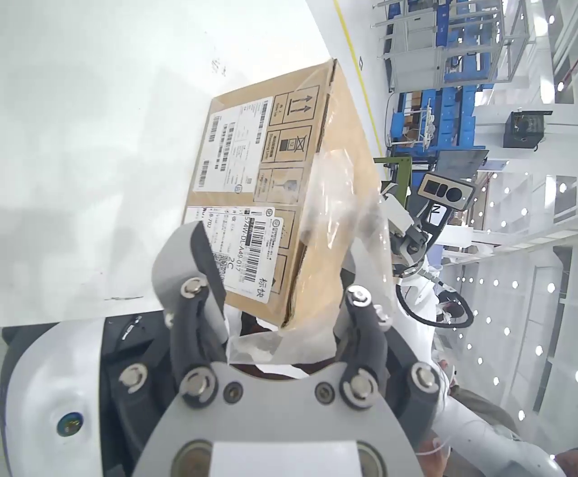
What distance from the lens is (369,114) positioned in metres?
3.261

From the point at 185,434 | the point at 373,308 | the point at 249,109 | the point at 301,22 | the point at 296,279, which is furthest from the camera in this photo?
the point at 301,22

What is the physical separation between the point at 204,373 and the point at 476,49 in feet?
17.747

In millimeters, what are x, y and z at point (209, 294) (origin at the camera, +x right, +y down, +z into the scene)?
(-29, 21, 88)

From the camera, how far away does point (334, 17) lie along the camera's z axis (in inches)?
73.44

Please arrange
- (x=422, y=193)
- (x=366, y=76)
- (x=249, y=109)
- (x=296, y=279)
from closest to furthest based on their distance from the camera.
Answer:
(x=296, y=279) → (x=249, y=109) → (x=422, y=193) → (x=366, y=76)

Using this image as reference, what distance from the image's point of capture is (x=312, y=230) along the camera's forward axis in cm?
18.4

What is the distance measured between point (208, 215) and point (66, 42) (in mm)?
181

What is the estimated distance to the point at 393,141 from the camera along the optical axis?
5047 mm

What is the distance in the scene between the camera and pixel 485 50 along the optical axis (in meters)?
3.043

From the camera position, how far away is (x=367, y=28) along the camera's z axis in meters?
2.633

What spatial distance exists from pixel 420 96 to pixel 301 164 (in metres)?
6.154

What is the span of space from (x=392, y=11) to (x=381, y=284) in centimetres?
509.6

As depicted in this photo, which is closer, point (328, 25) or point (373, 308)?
point (373, 308)

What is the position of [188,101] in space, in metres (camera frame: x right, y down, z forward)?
(-0.109, -0.165, 0.246)

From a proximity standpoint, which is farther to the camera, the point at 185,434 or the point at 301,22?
the point at 301,22

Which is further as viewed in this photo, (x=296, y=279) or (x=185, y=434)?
(x=296, y=279)

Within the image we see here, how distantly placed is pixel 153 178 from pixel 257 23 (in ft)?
0.977

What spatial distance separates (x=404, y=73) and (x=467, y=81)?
45.48 inches

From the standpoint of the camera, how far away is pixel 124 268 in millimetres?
217

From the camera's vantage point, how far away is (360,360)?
6.5 cm

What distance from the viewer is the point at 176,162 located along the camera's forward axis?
0.247 meters

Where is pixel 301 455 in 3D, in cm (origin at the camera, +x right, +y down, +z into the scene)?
(0.5, 4.9, 4.6)
